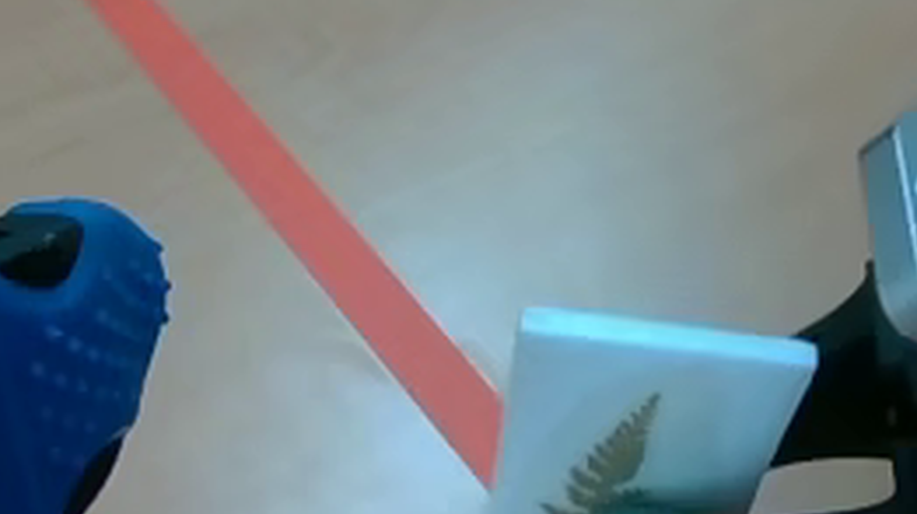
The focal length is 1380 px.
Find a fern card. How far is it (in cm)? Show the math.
Location: (624, 410)
Opposite edges: (503, 452), (756, 485)
Size in the image = √((756 − 503)² + (485 − 452)²) = 255 px
Real size ≈ 5.4 cm
Distance = focal length × real size ÷ size in the image = 1380 × 5.4 ÷ 255 = 29.2 cm
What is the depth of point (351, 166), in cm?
43.6
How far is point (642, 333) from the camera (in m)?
0.265
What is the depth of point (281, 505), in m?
0.356
